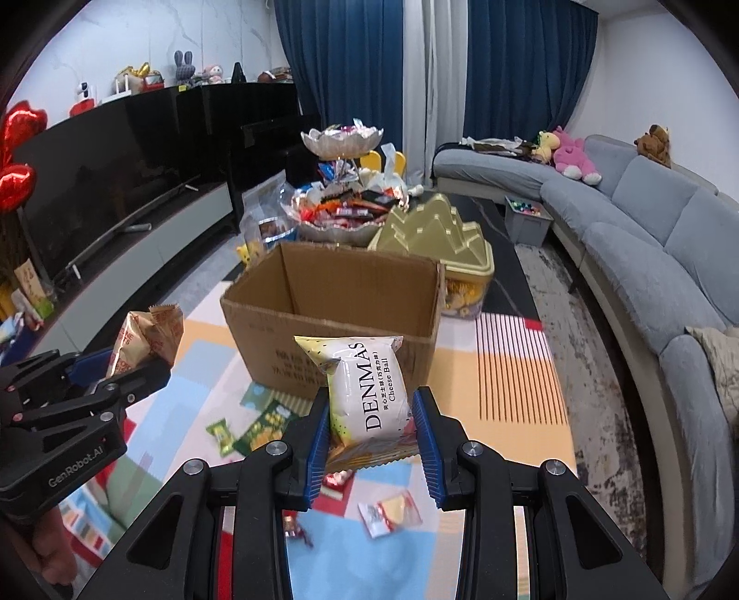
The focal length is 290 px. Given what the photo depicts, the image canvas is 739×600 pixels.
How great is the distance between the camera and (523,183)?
1.52 m

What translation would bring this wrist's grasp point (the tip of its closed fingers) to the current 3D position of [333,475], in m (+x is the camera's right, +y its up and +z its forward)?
(-0.044, -0.132, 0.141)

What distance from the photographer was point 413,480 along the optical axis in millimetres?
281

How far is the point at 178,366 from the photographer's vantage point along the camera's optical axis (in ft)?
1.31

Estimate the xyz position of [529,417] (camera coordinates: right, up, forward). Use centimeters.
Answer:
(21.2, -13.6, 33.0)

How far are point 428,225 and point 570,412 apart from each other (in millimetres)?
772

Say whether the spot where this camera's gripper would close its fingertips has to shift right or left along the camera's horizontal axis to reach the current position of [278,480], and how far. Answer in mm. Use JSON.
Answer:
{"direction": "left", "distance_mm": 26}

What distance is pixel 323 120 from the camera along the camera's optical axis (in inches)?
84.59

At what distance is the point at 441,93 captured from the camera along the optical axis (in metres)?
1.86

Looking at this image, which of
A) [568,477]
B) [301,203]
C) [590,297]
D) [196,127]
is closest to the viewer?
[568,477]

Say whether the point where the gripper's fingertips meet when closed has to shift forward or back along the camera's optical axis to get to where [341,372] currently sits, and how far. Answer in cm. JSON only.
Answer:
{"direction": "back", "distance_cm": 2.8}

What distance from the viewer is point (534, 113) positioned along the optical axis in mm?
1743

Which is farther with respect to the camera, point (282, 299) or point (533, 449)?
point (282, 299)

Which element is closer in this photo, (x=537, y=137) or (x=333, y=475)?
(x=333, y=475)

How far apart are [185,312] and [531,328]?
135.7 cm

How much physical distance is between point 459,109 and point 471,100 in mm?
150

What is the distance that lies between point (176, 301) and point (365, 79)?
2275 millimetres

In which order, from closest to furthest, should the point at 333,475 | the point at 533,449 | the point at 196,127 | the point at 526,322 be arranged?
the point at 333,475 → the point at 533,449 → the point at 526,322 → the point at 196,127

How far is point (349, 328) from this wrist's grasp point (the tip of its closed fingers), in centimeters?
12.0

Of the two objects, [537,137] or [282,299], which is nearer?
[282,299]

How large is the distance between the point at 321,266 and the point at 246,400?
215 millimetres

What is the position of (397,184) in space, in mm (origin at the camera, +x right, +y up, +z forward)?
(73, 407, 799)

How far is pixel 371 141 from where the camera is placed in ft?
1.82

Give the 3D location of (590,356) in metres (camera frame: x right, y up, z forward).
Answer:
(0.854, -0.152, 0.879)

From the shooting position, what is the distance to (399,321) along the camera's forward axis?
1.349 feet

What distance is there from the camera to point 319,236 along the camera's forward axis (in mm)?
538

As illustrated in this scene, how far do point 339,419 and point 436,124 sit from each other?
268.2 centimetres
